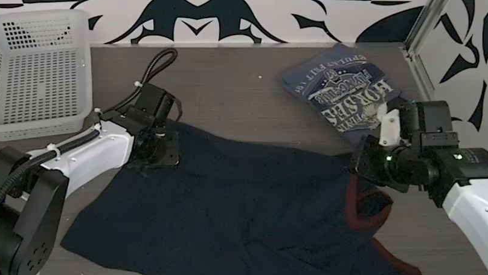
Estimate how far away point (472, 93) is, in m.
1.018
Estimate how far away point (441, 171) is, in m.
0.565
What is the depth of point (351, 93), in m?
1.084
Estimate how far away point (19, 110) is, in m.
1.093
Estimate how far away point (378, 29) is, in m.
1.237
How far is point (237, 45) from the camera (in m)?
1.268
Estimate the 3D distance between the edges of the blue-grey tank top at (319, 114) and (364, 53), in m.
0.222
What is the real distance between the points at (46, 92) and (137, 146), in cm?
50.5
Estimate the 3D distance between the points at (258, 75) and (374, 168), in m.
0.483
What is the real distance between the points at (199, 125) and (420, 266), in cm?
51.5
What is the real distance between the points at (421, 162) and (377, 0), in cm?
71.8
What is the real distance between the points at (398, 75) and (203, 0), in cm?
55.9
